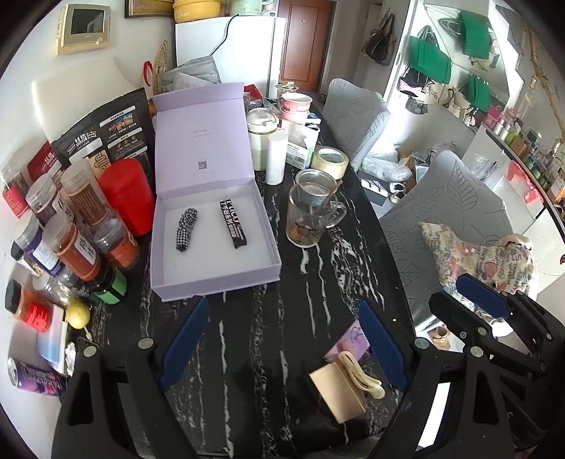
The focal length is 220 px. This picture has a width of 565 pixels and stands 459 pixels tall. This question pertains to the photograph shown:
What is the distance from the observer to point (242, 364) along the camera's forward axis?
0.30 metres

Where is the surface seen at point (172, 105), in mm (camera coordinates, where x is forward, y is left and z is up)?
(406, 267, 326)

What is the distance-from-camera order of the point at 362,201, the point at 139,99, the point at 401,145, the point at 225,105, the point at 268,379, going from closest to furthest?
the point at 268,379, the point at 139,99, the point at 225,105, the point at 362,201, the point at 401,145

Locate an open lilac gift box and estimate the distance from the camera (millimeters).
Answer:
(212, 279), 325 millimeters

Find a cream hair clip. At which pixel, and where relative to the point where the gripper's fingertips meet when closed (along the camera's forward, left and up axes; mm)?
(357, 371), offset (139, -115, -165)

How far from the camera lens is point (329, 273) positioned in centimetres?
41.3

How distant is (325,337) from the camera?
0.34 meters

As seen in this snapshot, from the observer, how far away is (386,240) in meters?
0.48

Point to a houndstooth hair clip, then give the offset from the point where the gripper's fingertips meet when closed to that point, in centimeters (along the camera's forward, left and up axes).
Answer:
[186, 228], offset (27.9, 19.1, 5.7)

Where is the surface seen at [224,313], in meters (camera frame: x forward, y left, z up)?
(0.347, 0.097, -0.127)

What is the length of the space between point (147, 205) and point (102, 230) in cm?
12.2

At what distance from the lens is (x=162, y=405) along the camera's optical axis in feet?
0.14

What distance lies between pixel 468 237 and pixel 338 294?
388mm

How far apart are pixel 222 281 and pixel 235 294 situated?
0.04 meters

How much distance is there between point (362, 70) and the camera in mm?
1936

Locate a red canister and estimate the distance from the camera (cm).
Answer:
(129, 194), 32.7 cm

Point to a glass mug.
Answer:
(311, 215)

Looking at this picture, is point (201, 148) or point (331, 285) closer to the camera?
point (331, 285)

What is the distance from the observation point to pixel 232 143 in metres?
0.45

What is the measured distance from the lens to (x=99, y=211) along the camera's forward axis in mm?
265

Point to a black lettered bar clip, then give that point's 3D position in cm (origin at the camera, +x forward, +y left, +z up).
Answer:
(233, 222), at (43.0, 9.7, 3.3)

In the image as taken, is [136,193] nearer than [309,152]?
Yes

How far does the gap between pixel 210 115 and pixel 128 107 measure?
0.667ft
